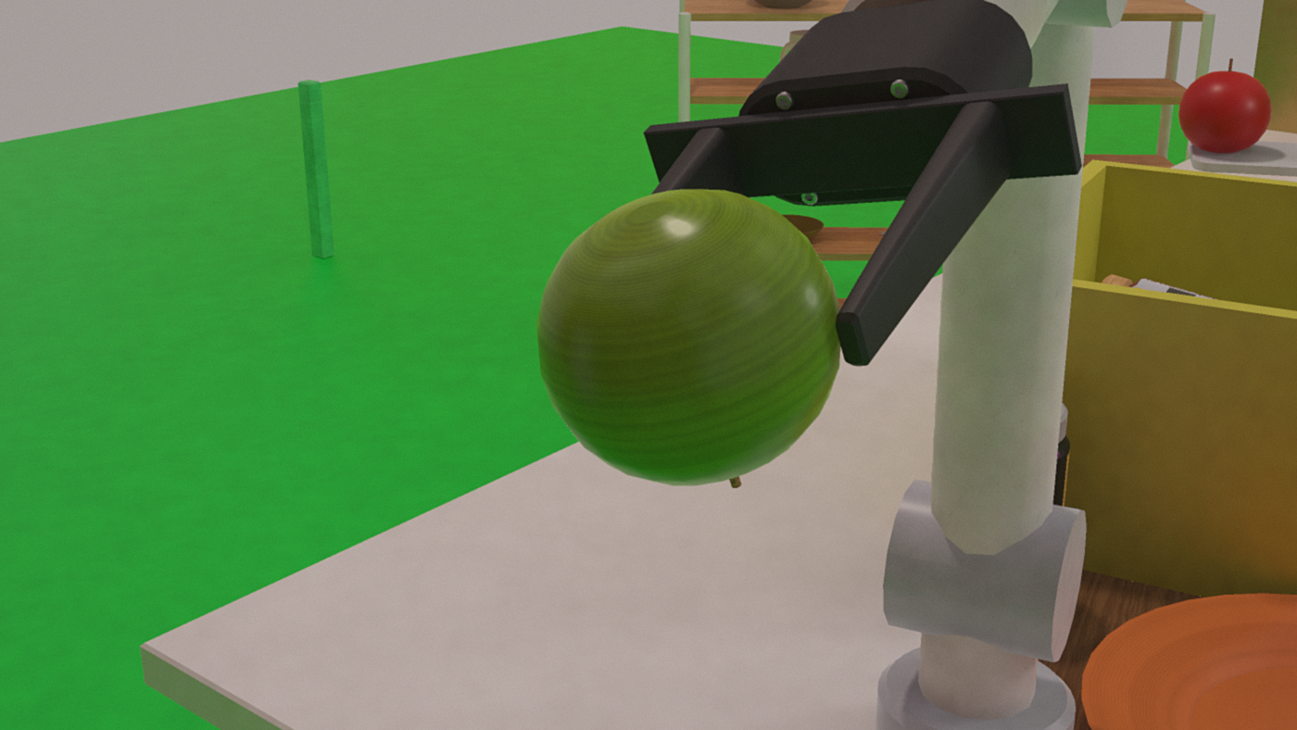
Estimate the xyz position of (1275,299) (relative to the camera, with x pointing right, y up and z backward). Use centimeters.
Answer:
(43.6, 4.5, -109.2)

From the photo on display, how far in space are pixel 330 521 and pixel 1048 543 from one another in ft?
6.222

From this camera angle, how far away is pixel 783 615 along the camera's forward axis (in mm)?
870

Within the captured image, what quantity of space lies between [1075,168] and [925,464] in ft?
2.191

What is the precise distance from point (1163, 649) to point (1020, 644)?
16.2cm

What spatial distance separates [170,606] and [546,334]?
6.540ft

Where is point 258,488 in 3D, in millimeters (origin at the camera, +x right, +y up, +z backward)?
(-634, -201, -2551)

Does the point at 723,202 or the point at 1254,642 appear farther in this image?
the point at 1254,642

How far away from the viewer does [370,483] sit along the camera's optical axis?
8.427 feet

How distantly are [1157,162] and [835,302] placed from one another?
103.40 inches

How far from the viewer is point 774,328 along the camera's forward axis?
32.4 centimetres

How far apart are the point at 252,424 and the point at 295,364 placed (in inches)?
11.84

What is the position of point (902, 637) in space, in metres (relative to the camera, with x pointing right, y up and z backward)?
(0.137, -0.147, -0.847)

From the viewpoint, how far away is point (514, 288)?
138.58 inches

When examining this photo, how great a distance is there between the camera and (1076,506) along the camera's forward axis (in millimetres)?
901

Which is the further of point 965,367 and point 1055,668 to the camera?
point 1055,668

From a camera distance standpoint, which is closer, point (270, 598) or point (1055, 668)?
point (1055, 668)

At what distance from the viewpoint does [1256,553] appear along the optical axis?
859 mm

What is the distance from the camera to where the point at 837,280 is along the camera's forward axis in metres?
3.568

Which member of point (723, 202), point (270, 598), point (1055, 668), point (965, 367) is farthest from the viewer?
point (270, 598)

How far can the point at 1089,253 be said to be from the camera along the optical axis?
112.0 cm

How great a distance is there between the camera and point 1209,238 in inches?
43.32

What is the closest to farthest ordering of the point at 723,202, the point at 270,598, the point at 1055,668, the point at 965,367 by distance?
the point at 723,202
the point at 965,367
the point at 1055,668
the point at 270,598
